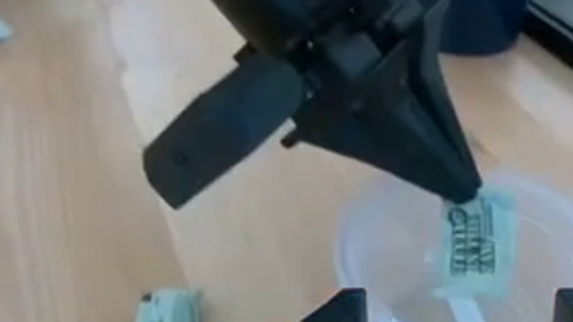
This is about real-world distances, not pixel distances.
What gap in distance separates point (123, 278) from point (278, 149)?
120mm

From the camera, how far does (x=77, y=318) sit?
0.297 meters

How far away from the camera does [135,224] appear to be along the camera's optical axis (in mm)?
344

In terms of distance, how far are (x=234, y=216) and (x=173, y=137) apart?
147mm

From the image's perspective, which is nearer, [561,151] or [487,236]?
[487,236]

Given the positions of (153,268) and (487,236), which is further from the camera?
(153,268)

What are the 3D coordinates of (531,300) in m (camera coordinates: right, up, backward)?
(0.104, -0.059, -0.261)

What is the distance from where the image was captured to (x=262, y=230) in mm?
336

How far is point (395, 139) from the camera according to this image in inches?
9.99

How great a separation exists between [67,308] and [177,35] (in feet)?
0.872

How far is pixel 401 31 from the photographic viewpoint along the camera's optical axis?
0.237m

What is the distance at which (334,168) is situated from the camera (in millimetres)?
374

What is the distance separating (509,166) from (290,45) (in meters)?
0.198

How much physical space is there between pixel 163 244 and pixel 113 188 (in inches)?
2.21

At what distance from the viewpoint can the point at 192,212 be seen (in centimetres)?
34.9

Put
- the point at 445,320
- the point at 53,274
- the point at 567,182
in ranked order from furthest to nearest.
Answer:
the point at 567,182 → the point at 53,274 → the point at 445,320

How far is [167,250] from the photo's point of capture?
1.078 feet

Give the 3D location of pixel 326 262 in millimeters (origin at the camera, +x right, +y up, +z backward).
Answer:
(20, -50, -318)

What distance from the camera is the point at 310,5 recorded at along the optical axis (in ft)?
0.733

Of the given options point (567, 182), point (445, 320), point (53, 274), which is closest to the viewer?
point (445, 320)

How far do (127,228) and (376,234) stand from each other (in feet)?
0.444

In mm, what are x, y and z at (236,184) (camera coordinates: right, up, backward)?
(-26, -13, -366)
